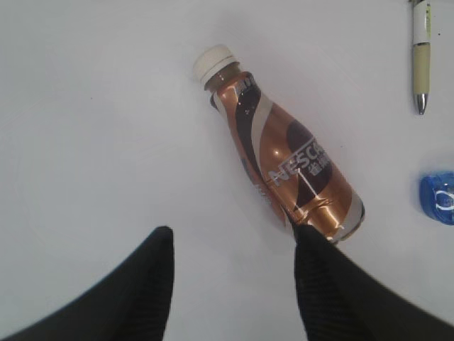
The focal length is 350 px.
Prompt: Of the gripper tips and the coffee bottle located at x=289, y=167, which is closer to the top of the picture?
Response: The coffee bottle located at x=289, y=167 is closer to the top edge than the gripper tips.

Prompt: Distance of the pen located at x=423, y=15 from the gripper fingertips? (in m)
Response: 0.255 meters away.

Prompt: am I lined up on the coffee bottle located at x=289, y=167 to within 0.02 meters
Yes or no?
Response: no

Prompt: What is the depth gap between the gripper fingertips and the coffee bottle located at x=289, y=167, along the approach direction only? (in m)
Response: Around 0.119 meters to go.

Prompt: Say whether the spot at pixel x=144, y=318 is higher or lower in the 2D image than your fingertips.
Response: The spot at pixel x=144, y=318 is lower in the 2D image.

